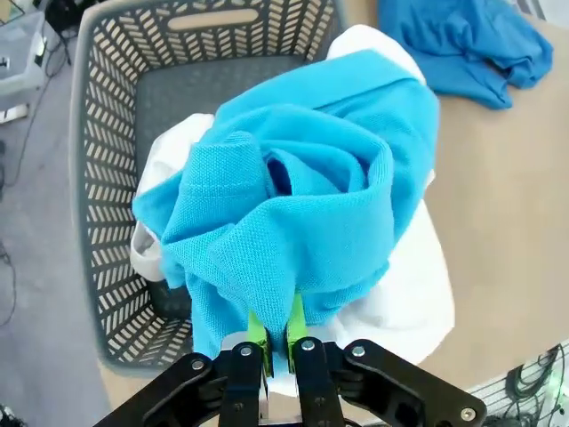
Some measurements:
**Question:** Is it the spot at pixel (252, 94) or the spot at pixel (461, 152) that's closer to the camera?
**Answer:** the spot at pixel (252, 94)

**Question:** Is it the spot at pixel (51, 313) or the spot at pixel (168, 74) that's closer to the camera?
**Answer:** the spot at pixel (168, 74)

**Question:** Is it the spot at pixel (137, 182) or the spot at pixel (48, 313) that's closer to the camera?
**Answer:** the spot at pixel (137, 182)

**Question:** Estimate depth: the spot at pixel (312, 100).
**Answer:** 20.2 cm

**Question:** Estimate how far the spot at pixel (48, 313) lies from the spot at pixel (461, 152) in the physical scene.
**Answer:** 161.2 cm

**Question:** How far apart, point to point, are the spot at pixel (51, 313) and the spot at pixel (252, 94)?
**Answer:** 149.1 cm

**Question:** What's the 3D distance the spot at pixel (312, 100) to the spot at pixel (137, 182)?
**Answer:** 21.6 cm

